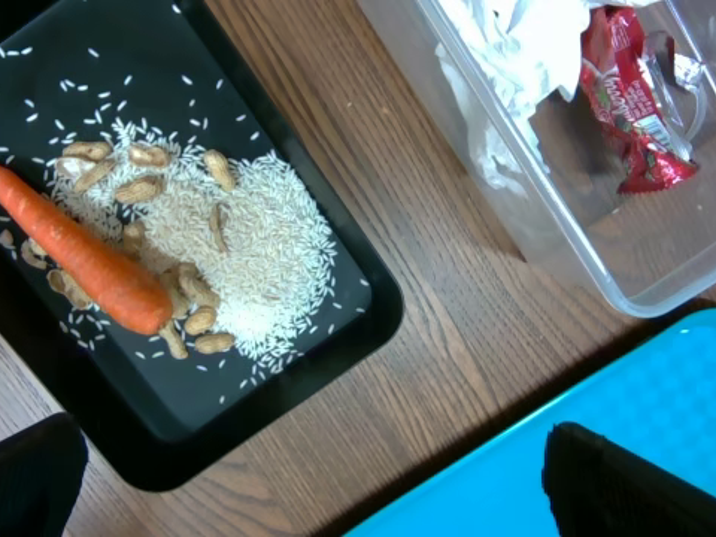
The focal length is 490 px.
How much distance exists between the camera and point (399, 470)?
0.33m

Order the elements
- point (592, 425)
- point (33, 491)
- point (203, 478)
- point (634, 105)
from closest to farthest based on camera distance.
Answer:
1. point (33, 491)
2. point (634, 105)
3. point (203, 478)
4. point (592, 425)

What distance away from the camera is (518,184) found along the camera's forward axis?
0.28 metres

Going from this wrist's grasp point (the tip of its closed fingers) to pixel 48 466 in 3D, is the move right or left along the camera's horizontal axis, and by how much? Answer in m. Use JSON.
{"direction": "left", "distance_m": 0.044}

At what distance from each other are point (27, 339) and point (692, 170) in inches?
14.44

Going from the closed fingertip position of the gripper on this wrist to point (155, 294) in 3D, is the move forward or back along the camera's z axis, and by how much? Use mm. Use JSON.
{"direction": "forward", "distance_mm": 165}

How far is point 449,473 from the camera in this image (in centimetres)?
32.3

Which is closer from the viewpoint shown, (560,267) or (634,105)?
(634,105)

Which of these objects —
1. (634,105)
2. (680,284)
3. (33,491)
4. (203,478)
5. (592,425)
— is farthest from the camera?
(592,425)

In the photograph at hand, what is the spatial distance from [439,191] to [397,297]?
0.239 feet

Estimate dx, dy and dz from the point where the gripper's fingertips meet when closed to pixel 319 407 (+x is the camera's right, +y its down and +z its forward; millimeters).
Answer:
(-16, 56, 219)

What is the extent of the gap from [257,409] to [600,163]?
26.5 cm

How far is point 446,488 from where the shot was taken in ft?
1.08

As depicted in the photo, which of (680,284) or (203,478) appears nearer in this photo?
(680,284)

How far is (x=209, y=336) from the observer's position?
291mm

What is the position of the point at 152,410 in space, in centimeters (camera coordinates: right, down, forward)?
(-13.0, 9.0, 29.5)

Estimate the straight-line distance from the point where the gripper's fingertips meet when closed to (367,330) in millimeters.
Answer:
205

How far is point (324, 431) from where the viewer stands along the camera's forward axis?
316 mm

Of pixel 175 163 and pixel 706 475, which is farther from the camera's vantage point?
pixel 706 475

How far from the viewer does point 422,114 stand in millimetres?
298

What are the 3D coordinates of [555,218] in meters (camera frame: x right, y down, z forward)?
(0.086, -0.022, 0.220)

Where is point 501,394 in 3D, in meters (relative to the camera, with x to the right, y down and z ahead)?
(0.095, 0.084, 0.331)

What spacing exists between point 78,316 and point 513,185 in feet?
0.88

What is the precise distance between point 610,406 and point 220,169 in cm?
29.9

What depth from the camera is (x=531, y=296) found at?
0.32 metres

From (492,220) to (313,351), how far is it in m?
0.14

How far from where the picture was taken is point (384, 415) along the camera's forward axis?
0.32 metres
